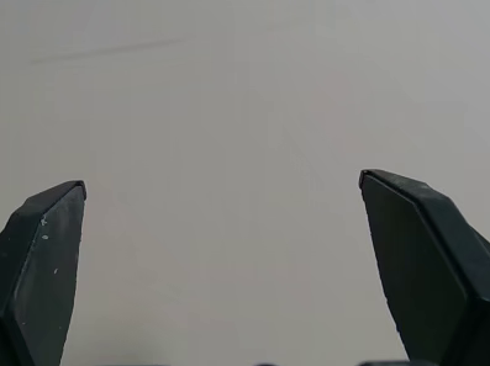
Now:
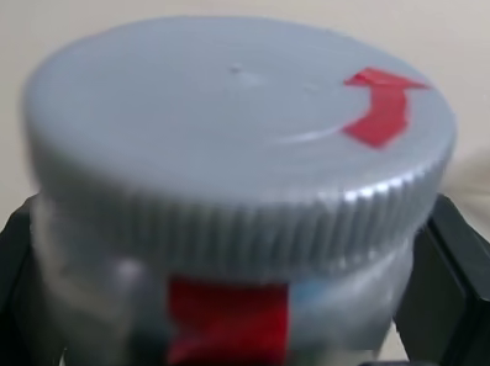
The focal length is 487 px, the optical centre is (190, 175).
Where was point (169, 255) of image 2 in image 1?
out of view
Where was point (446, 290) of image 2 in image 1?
on the gripper
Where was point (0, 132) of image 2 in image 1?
hidden
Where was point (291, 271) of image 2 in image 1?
out of view
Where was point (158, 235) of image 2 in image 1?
out of view
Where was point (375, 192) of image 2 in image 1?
out of view
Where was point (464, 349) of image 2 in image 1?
on the gripper
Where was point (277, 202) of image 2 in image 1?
out of view
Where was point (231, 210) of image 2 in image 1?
out of view
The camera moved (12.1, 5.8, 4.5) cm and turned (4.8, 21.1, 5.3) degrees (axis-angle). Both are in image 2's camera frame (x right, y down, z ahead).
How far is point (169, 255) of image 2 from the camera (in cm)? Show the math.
Same point in image 1: out of view, so can't triangulate
Depth by eye ≈ 6.4 cm
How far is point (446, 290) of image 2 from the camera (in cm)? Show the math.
Same point in image 1: it moves with the camera, so can't triangulate
Depth by eye ≈ 8.1 cm
